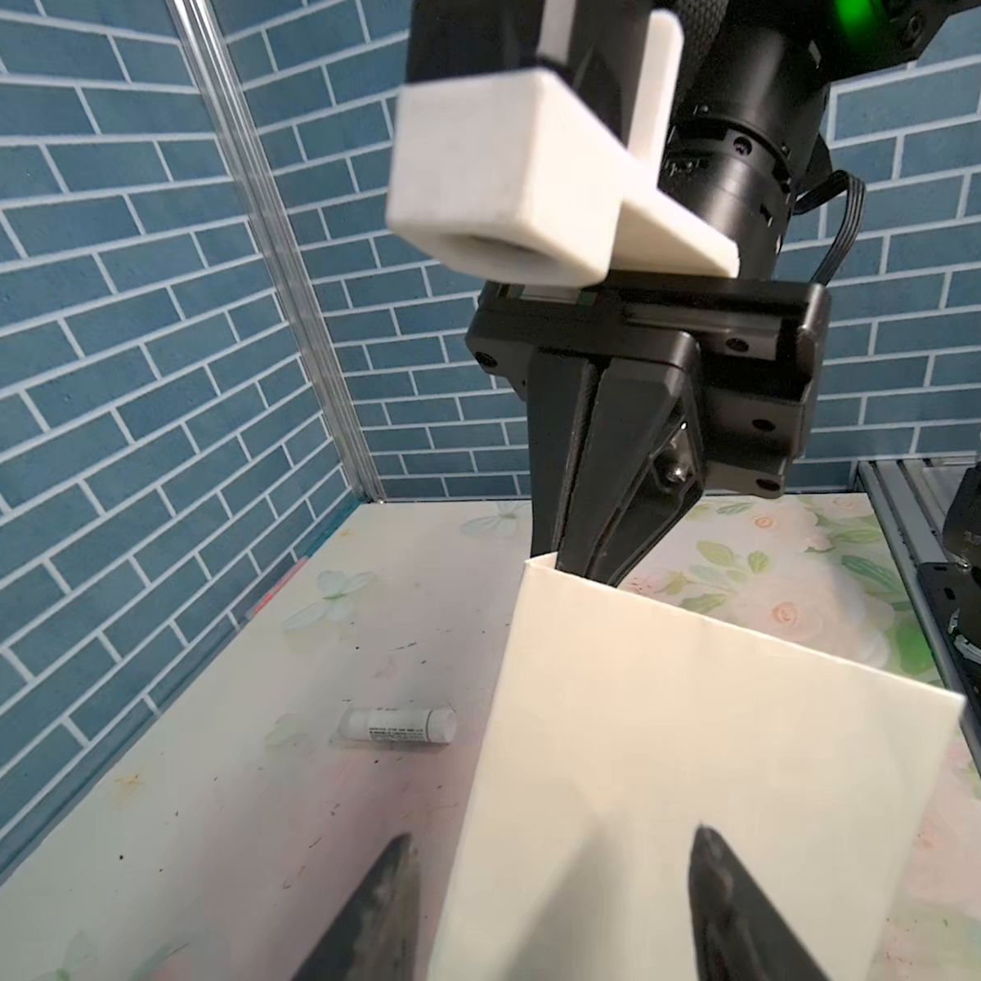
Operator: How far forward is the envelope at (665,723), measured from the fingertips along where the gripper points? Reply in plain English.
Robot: Looks like 3.0 cm.
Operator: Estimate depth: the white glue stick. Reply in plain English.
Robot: That's 47.4 cm.
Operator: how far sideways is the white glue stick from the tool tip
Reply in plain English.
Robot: Something like 15.3 cm left.
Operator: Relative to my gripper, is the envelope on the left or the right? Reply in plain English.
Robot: Confirmed: right.
